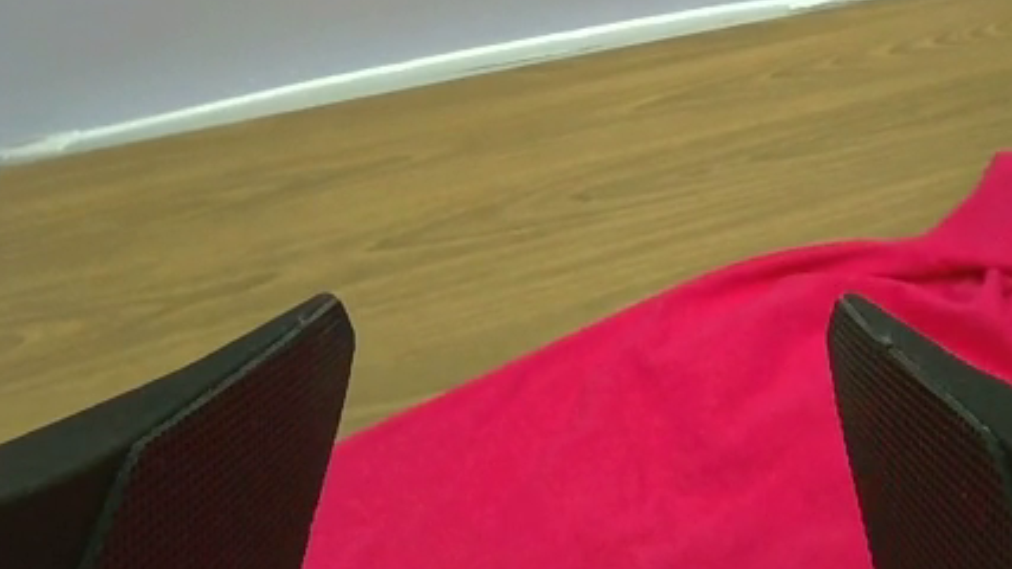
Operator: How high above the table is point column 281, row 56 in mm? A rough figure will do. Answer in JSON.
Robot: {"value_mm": 21}
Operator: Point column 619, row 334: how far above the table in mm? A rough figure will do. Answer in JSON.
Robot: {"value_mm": 0}
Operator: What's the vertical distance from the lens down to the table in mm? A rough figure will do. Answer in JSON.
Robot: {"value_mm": 392}
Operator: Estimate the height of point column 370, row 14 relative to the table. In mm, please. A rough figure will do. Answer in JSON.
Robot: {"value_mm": 41}
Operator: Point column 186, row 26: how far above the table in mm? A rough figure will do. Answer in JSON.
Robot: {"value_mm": 55}
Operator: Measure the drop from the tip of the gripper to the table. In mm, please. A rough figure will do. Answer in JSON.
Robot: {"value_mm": 275}
